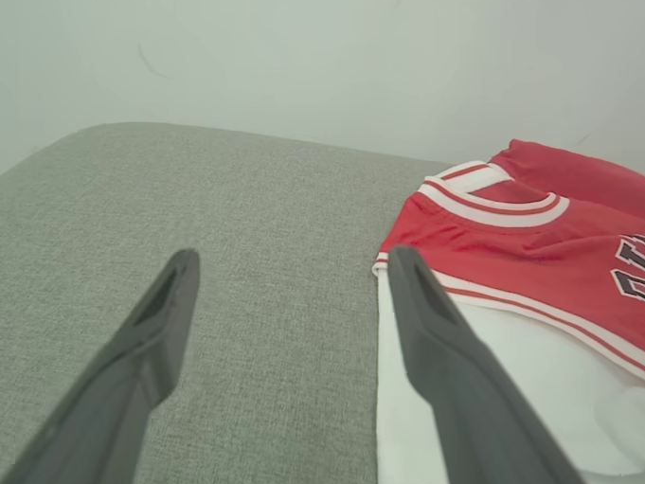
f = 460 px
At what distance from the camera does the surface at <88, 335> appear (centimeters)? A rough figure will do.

22 centimeters

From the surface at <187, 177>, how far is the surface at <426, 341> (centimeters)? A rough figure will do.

31 centimeters

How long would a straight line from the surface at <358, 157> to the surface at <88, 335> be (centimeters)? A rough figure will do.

29 centimeters

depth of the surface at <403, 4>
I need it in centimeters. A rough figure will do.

54 centimeters

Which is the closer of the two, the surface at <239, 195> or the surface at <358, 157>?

The surface at <239, 195>

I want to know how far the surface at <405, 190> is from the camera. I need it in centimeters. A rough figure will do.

38 centimeters

